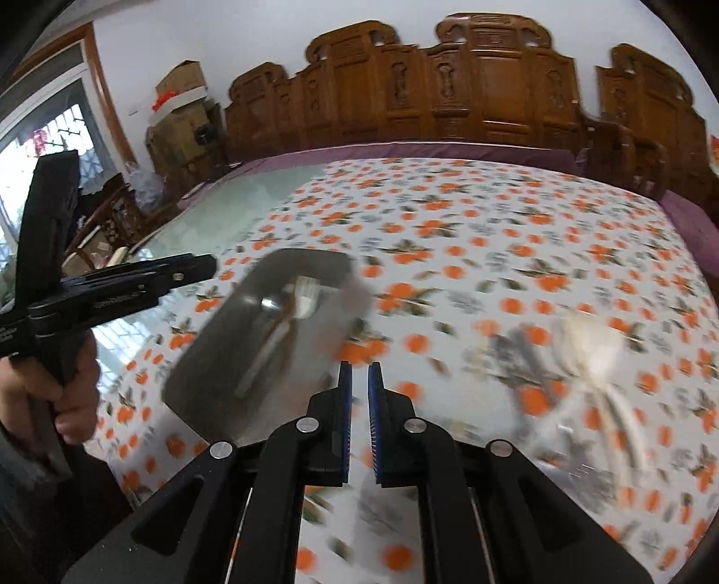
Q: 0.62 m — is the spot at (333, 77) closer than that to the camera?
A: No
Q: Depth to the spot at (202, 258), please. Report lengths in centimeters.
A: 18.0
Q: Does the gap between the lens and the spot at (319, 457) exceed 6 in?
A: No
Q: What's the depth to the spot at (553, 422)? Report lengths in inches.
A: 6.3
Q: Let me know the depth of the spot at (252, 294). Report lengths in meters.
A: 0.297
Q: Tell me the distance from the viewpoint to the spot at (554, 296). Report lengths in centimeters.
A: 23.9
